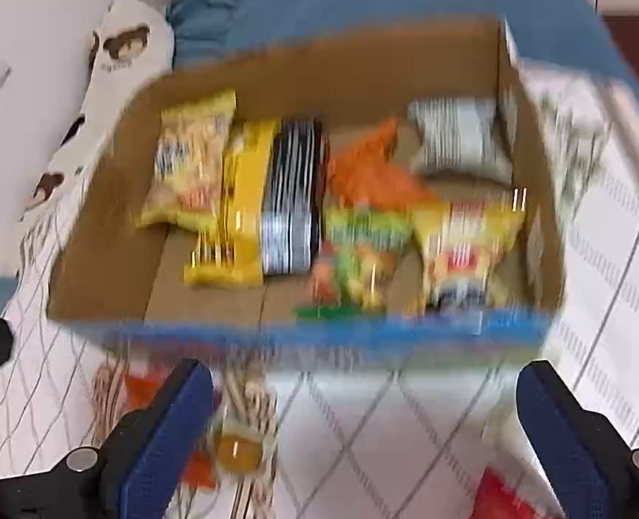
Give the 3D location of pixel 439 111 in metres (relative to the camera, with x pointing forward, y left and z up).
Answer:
(0.372, -0.103, 0.129)

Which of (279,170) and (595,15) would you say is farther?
(595,15)

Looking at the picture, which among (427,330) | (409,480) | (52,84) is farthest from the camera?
(52,84)

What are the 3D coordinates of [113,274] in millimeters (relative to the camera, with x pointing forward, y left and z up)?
(367, 179, -14)

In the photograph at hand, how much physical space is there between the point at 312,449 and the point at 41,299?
0.402 metres

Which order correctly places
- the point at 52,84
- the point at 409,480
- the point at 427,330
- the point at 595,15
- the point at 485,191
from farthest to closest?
1. the point at 52,84
2. the point at 595,15
3. the point at 485,191
4. the point at 409,480
5. the point at 427,330

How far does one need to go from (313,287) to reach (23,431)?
0.395 m

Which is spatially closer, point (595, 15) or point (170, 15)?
point (595, 15)

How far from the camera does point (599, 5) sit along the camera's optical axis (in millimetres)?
1371

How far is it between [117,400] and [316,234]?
246mm

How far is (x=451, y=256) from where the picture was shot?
0.968ft

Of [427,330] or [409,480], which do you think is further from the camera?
[409,480]

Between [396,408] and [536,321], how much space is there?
0.131m

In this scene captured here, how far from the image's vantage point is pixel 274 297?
0.369m

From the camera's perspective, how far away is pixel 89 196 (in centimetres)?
34.9

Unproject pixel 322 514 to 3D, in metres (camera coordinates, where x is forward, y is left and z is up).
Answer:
(0.289, 0.001, -0.181)

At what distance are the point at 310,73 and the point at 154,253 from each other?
0.720ft

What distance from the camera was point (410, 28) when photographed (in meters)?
0.323

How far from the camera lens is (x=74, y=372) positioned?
42.4cm

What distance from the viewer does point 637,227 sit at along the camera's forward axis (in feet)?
0.914

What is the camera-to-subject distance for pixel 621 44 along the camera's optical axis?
1.280 metres

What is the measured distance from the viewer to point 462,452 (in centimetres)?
26.7

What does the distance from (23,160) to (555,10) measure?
1476 mm
